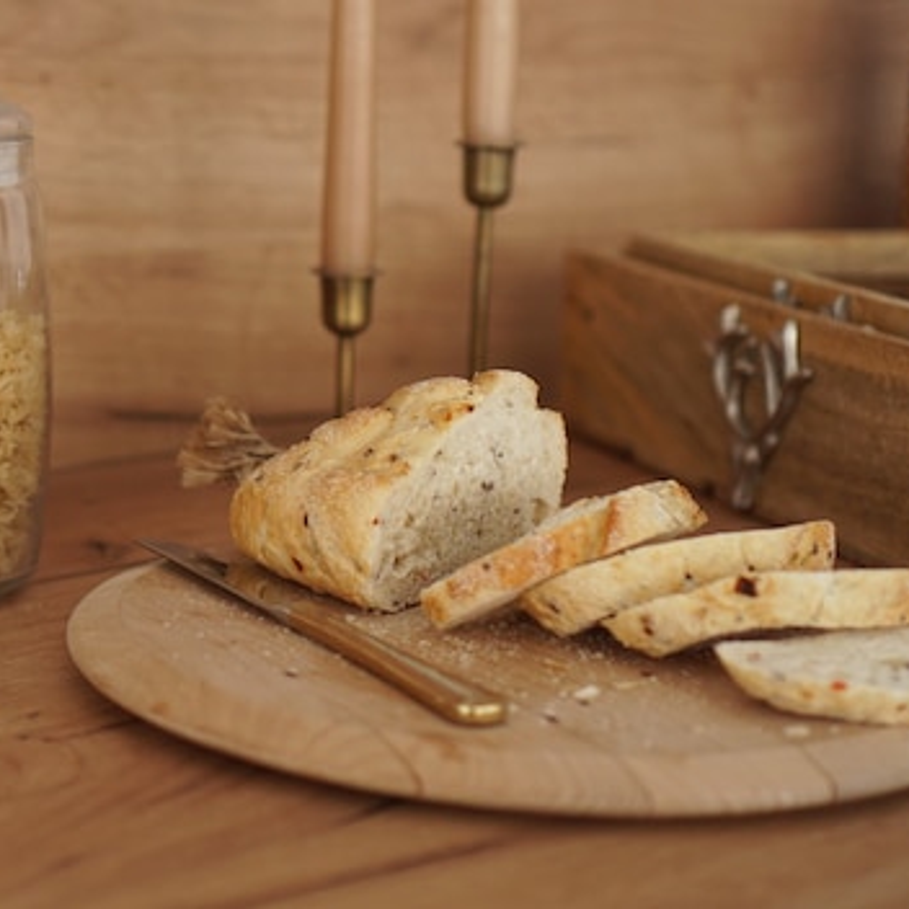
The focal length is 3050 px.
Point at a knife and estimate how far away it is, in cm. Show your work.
Location: (339, 633)
Opposite edges: (138, 541), (502, 721)
Apparent size = √((502 - 138)² + (721 - 541)²) = 406 px
True size ≈ 14.8 cm
Distance = focal length × true size / apparent size = 3050 × 14.8 / 406 = 111.2 cm
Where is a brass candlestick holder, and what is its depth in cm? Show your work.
Location: (486, 205)
Opposite edges: (476, 373), (489, 145)
Apparent size = √((489 - 476)² + (373 - 145)²) = 228 px
True size ≈ 10.6 cm
Distance = focal length × true size / apparent size = 3050 × 10.6 / 228 = 141.8 cm
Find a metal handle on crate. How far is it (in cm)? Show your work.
Location: (734, 398)
Opposite edges: (739, 308), (747, 510)
Apparent size = √((747 - 739)² + (510 - 308)²) = 202 px
True size ≈ 9.0 cm
Distance = focal length × true size / apparent size = 3050 × 9.0 / 202 = 135.9 cm
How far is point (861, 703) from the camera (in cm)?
105.5
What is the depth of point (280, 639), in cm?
113.3
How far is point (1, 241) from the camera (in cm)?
118.6
